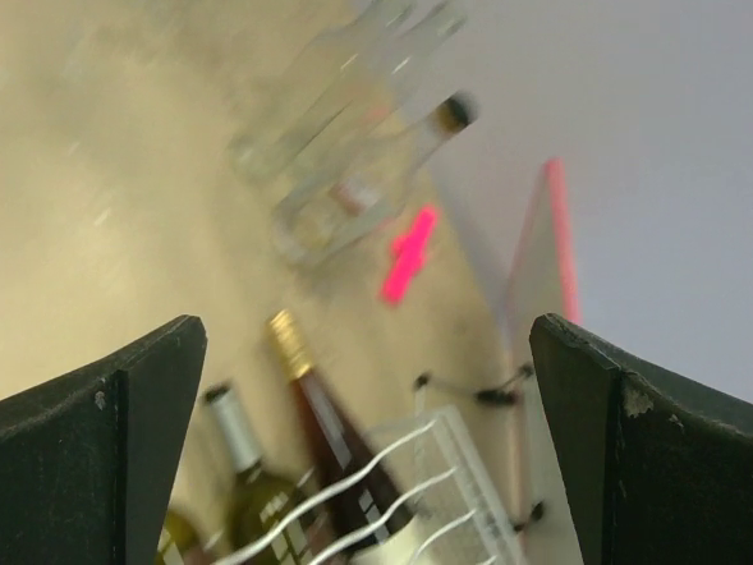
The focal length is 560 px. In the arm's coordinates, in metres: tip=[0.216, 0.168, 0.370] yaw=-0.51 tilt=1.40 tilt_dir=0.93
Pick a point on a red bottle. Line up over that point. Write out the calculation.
Red bottle: pixel (326, 418)
Where the gripper would land: (85, 463)
Error right in the image ≈ 0.182 m
Error up in the image ≈ 0.048 m
Image right, in the arm's axes = (cos(yaw), sin(yaw)) = (cos(-0.51), sin(-0.51)) = (0.873, -0.488)
Image up, in the arm's axes = (-sin(yaw), cos(yaw)) = (0.488, 0.873)
Move = error right · image right + error up · image up = 0.182 · (0.873, -0.488) + 0.048 · (0.488, 0.873) = (0.182, -0.047) m
Target = tip + move = (0.216, 0.168) + (0.182, -0.047) = (0.398, 0.121) m
Length of the move = √(0.182² + (-0.047)²) = 0.188 m
Lined up before moving (within 0.02 m)? 0.188 ≥ 0.02, so no
